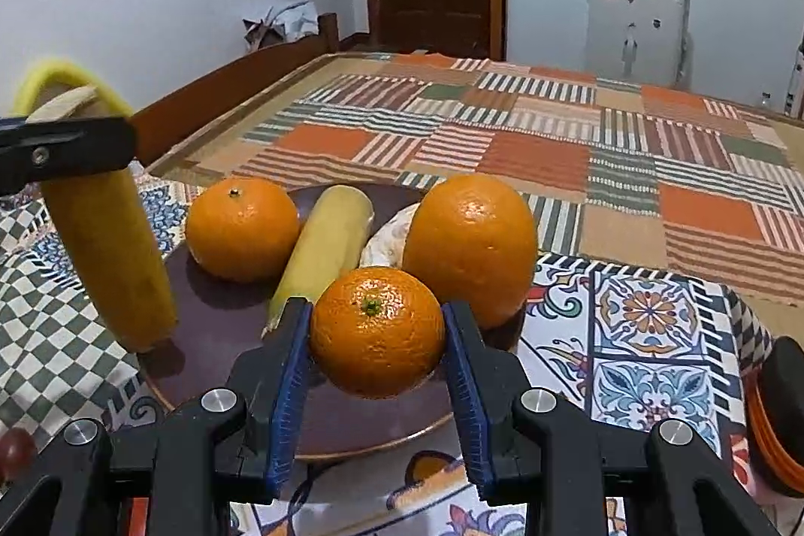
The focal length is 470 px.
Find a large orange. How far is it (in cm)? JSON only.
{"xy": [471, 240], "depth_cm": 17.0}
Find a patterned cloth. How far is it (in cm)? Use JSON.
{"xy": [647, 175], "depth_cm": 68.3}
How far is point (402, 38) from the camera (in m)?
2.791
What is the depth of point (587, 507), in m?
0.050
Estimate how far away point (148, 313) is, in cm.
16.6
